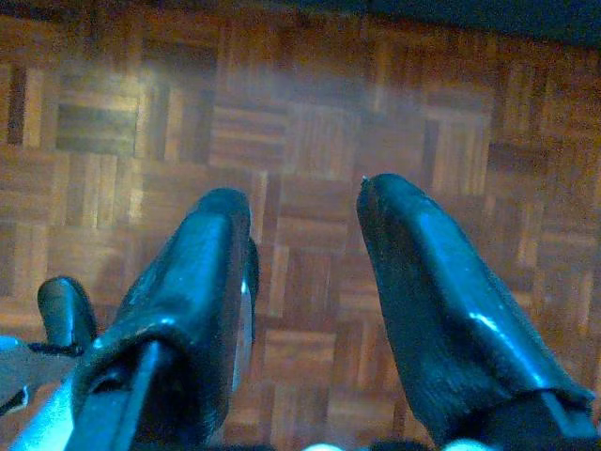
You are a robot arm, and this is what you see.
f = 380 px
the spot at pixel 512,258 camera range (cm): 74.0
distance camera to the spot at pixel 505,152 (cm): 72.0
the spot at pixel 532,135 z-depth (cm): 72.4
